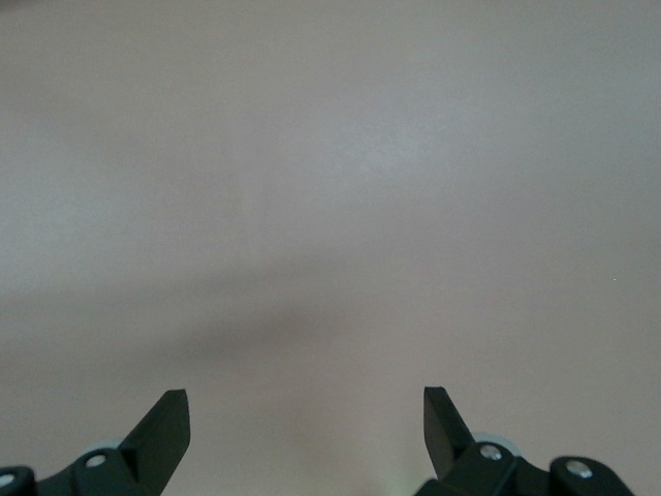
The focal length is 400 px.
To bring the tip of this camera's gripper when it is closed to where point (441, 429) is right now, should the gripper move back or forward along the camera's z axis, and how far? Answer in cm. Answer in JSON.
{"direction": "back", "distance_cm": 4.0}

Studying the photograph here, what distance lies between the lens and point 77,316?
66.2cm

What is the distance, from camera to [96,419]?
0.688 m

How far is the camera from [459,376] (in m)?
0.668

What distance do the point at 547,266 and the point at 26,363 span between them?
88.6 centimetres

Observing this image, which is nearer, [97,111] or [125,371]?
[97,111]

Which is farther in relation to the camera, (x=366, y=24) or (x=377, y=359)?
(x=377, y=359)

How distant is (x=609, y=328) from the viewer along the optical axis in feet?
2.143

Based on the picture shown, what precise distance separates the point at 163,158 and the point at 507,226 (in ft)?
1.816

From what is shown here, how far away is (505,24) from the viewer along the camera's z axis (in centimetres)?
59.0

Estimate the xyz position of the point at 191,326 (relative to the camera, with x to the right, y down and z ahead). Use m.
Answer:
(-0.235, 0.127, 0.662)

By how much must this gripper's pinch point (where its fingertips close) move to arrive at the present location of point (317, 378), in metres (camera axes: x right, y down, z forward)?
(-0.015, 0.158, 0.509)

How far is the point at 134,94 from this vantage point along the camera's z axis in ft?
2.008

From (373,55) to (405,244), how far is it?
292 mm

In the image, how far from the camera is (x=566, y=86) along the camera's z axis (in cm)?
60.0

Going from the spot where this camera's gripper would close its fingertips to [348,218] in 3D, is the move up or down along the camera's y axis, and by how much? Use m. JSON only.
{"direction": "up", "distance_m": 0.109}

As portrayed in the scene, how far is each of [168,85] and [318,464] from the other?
67.3 centimetres

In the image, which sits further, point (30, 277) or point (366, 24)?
point (30, 277)

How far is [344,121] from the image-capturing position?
613mm

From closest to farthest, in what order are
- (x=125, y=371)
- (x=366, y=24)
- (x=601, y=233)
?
(x=366, y=24) < (x=601, y=233) < (x=125, y=371)

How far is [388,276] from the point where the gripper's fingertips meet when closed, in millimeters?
494

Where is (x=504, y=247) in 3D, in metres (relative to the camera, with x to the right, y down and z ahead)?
(0.274, -0.003, 0.637)

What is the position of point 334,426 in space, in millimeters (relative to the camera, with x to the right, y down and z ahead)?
(2, 303, 684)

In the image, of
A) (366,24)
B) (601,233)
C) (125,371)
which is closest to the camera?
(366,24)

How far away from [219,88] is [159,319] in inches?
15.14

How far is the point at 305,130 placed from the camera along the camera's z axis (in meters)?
0.616

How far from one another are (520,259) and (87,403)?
0.768 meters
